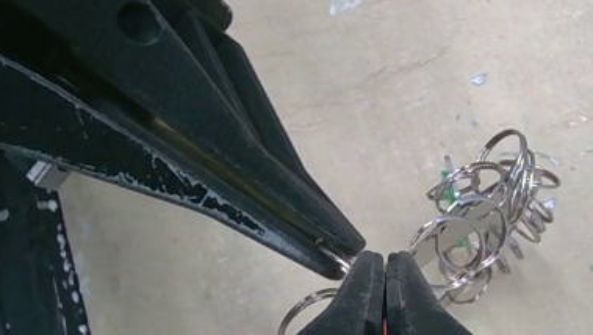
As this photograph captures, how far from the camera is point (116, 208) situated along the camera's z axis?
366 millimetres

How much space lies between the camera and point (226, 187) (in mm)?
166

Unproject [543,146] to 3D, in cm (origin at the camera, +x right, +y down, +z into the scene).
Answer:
(11.6, -1.0, 30.7)

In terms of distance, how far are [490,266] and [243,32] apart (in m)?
0.18

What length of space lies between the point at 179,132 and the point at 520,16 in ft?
0.75

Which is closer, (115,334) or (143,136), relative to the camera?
(143,136)

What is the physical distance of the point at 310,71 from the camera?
355 millimetres

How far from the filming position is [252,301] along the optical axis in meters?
0.33

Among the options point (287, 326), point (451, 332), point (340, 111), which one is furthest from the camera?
point (340, 111)

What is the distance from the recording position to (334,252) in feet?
0.58

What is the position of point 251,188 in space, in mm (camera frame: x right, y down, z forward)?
(-10, 5, 167)

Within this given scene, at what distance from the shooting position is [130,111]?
15.7 cm

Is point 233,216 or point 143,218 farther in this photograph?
point 143,218

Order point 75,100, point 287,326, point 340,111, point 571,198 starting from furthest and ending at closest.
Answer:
1. point 340,111
2. point 287,326
3. point 571,198
4. point 75,100

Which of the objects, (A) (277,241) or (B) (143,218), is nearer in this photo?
(A) (277,241)

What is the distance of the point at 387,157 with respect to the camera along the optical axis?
32.9 cm

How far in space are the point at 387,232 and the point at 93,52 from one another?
0.20 metres

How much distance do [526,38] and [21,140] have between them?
0.822 ft

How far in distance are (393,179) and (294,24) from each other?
10.2 cm

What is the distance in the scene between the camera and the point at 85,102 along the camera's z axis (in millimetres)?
154

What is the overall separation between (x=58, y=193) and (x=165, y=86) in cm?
24.6

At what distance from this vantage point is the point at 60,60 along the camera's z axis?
15.0cm

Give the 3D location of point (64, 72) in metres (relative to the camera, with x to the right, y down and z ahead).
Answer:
(-0.048, -0.020, 0.151)
